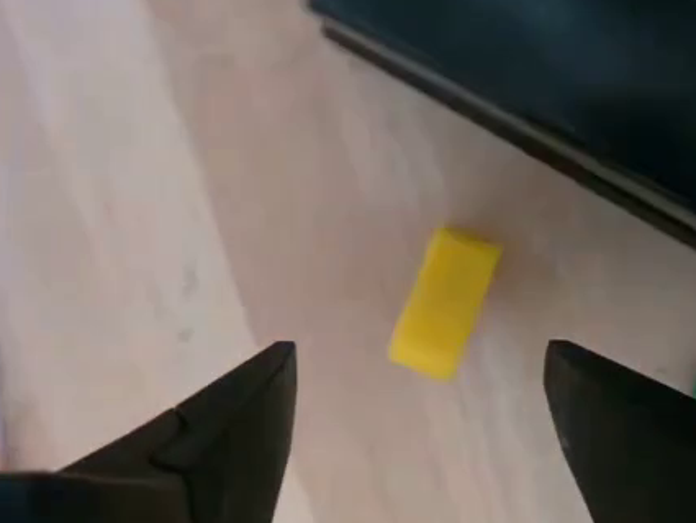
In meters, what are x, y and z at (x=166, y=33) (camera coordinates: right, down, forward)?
(-0.053, -0.067, 0.157)

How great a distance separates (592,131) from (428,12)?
37mm

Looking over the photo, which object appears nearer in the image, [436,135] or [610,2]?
[610,2]

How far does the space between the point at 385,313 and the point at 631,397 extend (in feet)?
0.288

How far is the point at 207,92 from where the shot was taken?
15.8cm

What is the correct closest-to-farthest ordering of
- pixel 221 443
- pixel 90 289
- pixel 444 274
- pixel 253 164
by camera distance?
1. pixel 221 443
2. pixel 444 274
3. pixel 253 164
4. pixel 90 289

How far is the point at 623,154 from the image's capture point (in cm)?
8.9

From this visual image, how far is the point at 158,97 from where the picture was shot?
6.38 inches

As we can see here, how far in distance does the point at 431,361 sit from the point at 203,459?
84 mm

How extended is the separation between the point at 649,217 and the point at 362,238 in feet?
0.249

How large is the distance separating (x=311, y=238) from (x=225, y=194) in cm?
3.0

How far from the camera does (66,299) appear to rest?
0.187 m

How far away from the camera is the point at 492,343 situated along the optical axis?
0.152 metres

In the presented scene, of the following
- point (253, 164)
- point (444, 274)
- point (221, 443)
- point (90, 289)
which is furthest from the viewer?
point (90, 289)

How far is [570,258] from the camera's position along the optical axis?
5.57 inches

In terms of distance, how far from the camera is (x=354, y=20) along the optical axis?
106 millimetres

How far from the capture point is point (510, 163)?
0.460ft

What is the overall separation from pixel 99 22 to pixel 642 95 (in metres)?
0.152

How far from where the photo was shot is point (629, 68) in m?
0.087

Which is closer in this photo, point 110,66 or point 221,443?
point 221,443

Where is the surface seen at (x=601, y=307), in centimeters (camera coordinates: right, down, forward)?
(7.0, 1.3, 14.2)

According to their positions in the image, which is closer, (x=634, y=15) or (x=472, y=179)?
(x=634, y=15)

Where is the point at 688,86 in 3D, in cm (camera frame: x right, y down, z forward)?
(5.6, -2.9, 8.4)
